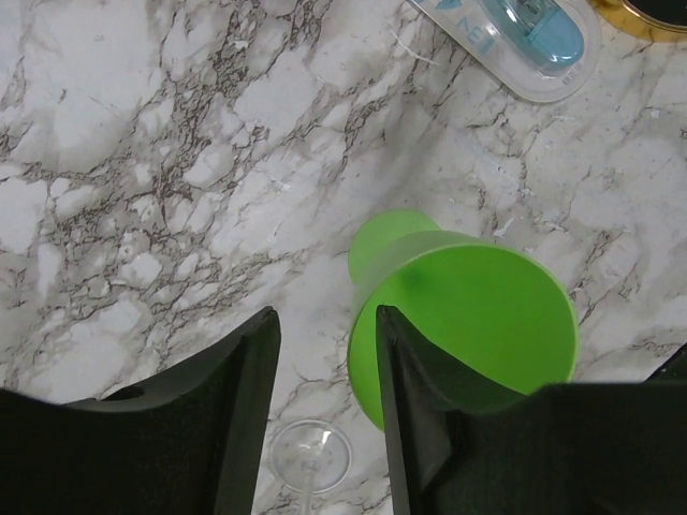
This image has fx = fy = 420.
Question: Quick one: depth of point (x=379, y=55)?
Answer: 28.2 cm.

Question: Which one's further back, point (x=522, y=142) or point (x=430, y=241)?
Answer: Point (x=522, y=142).

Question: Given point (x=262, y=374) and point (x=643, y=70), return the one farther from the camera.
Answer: Point (x=643, y=70).

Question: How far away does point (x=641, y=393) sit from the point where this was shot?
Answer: 3.3 cm.

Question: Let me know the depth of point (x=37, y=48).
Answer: 27.8 cm.

